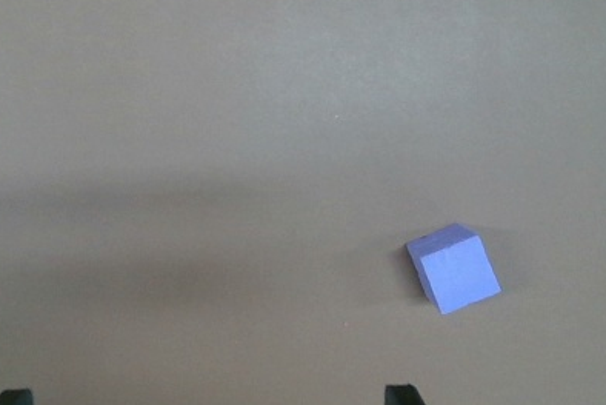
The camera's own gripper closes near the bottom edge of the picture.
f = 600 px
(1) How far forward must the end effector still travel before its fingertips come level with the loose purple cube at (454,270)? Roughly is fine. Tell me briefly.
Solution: About 15 inches, forward only.
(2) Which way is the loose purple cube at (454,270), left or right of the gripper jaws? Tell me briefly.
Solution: Hmm, right.
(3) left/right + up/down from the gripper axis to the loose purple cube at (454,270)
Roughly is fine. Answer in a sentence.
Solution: Move the gripper 8 inches right and 3 inches down.
